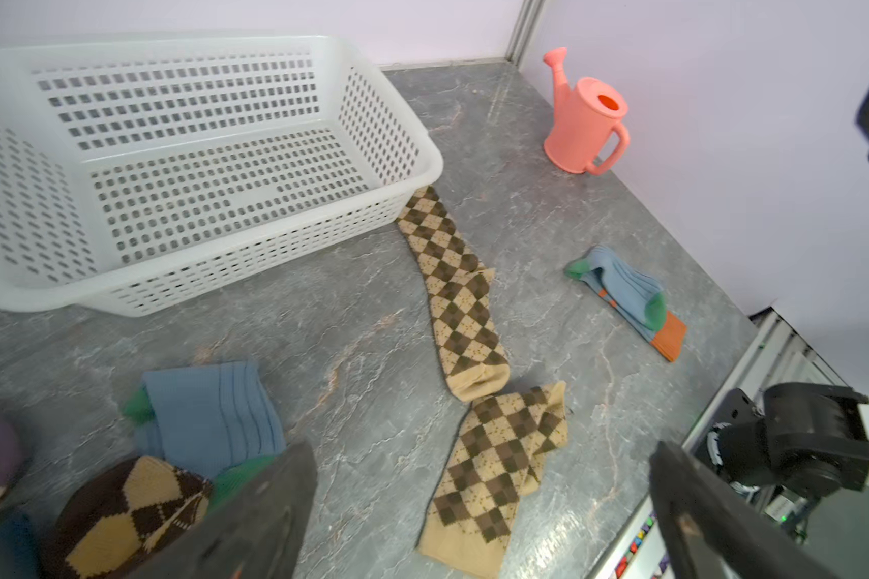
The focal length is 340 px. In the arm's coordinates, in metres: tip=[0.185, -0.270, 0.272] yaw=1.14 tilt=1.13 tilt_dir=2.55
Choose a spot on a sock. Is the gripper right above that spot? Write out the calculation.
Sock: at (457, 277)
Spot straight below the gripper: (379, 516)
Error right in the picture ≈ 0.055 m
Error up in the picture ≈ 0.229 m
Picture right, in the arm's axes = (cos(yaw), sin(yaw)) = (cos(1.14), sin(1.14)) = (0.418, 0.909)
Picture up, in the arm's axes = (-sin(yaw), cos(yaw)) = (-0.909, 0.418)
Move = error right × picture right + error up × picture up = 0.055 × (0.418, 0.909) + 0.229 × (-0.909, 0.418) = (-0.185, 0.146) m
New position = tip + move = (0.185, -0.270) + (-0.185, 0.146) = (0.000, -0.124) m
Distance to move = √((-0.185)² + 0.146²) = 0.236 m
Lined up (within 0.02 m)? 0.236 ≥ 0.02, so no
